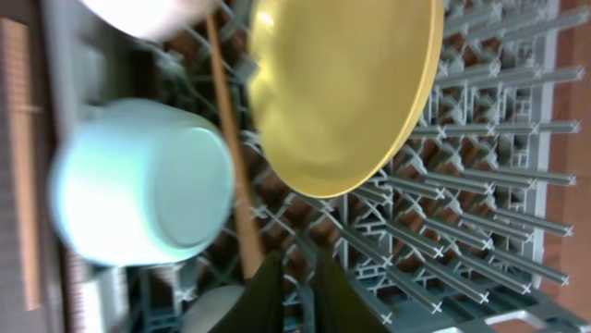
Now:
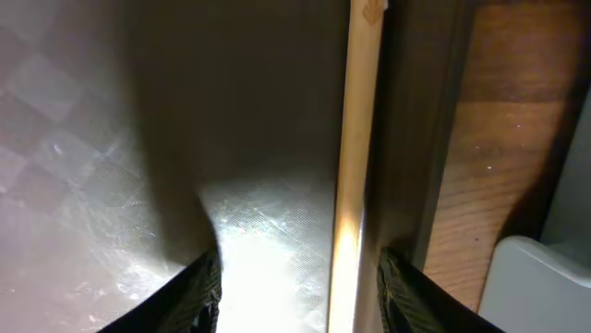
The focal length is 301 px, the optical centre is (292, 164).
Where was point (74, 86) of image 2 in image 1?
out of view
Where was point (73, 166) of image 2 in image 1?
out of view
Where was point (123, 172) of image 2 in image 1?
out of view
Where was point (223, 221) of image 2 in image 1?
out of view
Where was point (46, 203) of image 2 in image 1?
out of view
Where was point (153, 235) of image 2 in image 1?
out of view
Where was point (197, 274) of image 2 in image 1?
on the gripper
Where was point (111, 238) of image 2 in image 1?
out of view
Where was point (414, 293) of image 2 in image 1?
on the gripper
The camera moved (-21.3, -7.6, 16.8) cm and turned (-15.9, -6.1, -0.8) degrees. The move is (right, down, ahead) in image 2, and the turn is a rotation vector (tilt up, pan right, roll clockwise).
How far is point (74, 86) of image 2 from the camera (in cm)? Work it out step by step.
Same point in image 1: out of view, so can't triangulate
Depth by eye ≈ 7.1 cm
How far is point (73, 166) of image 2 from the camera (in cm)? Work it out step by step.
Same point in image 1: out of view, so can't triangulate
Depth by eye ≈ 7.8 cm
